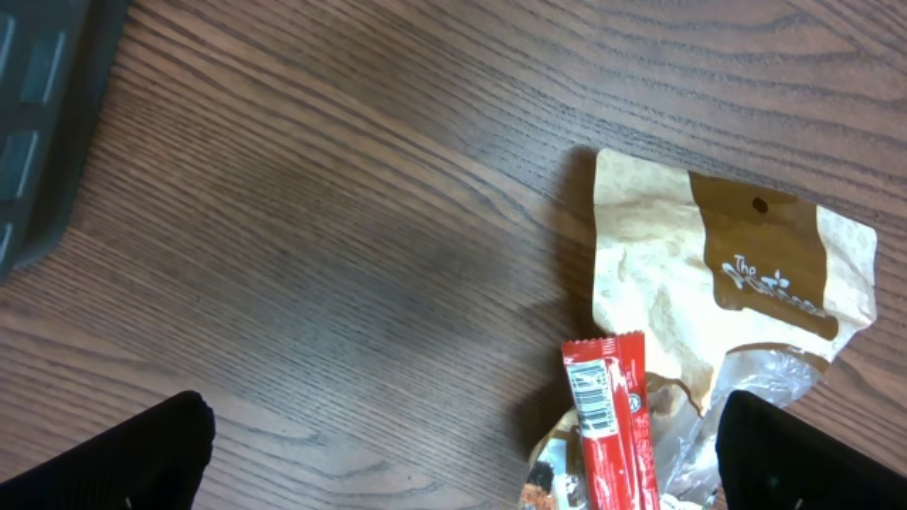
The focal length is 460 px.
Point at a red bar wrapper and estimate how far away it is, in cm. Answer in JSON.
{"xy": [603, 360], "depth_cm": 18.8}
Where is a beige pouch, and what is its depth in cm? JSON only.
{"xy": [734, 264], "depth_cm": 18.7}
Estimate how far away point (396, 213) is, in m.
0.216
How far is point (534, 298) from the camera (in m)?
0.228
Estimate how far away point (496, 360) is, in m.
0.235
